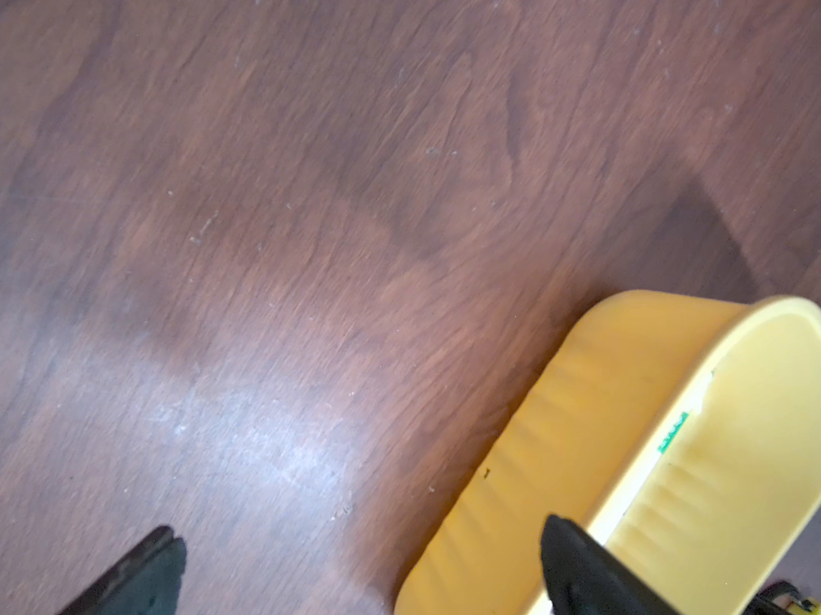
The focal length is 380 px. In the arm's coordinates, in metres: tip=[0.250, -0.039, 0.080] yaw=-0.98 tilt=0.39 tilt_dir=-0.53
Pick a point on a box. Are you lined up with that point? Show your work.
Box: pixel (567, 438)
Going straight down, the gripper lands at: (313, 397)
Offset right in the image ≈ 0.105 m
Offset up in the image ≈ -0.022 m
Image right, in the arm's axes = (cos(yaw), sin(yaw)) = (cos(-0.98), sin(-0.98)) = (0.557, -0.830)
Image up, in the arm's axes = (-sin(yaw), cos(yaw)) = (0.830, 0.557)
Move = offset right * image right + offset up * image up = 0.105 * (0.557, -0.830) + (-0.022) * (0.830, 0.557) = (0.040, -0.099) m
Target = tip + move = (0.250, -0.039) + (0.040, -0.099) = (0.290, -0.138) m
Length of the move = sqrt(0.040^2 + (-0.099)^2) = 0.107 m
Lined up (within 0.02 m)? 0.107 >= 0.02, so no
